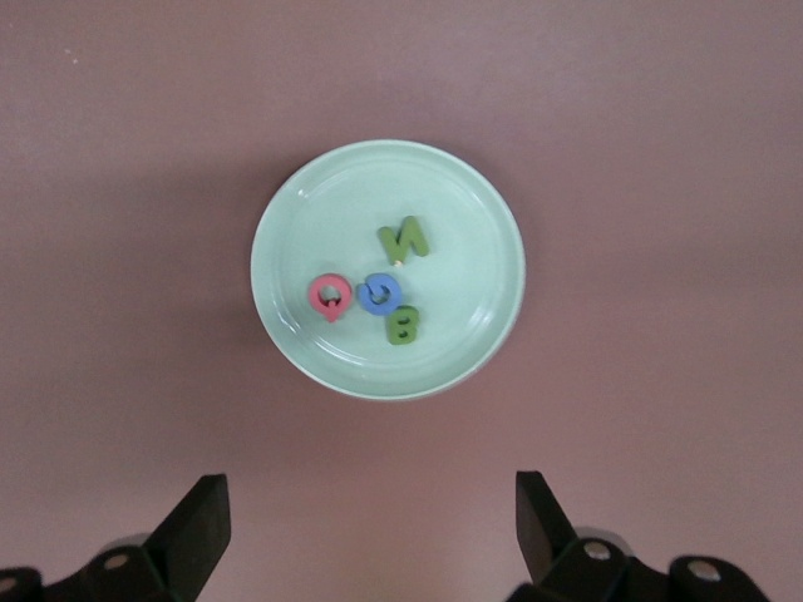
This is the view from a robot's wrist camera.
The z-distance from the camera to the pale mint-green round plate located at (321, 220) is 358 mm.
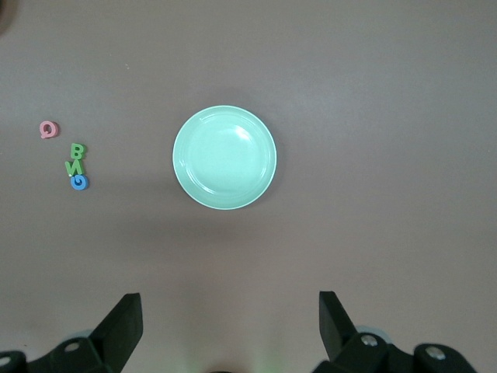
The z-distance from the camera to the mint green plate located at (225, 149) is 591 mm.
